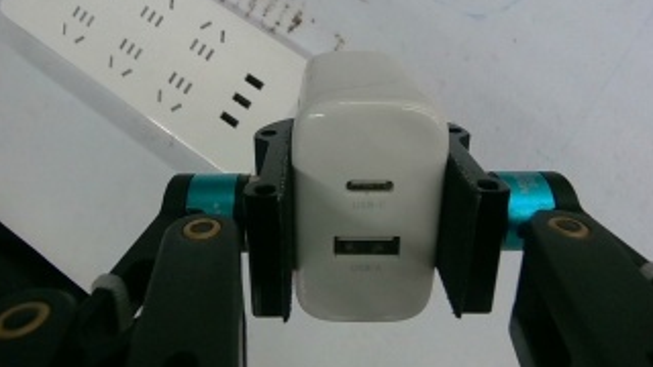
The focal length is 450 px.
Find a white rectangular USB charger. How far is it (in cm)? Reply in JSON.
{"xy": [368, 194], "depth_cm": 9.0}
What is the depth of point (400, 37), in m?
0.29
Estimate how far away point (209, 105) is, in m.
0.28
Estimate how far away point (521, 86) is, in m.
0.28
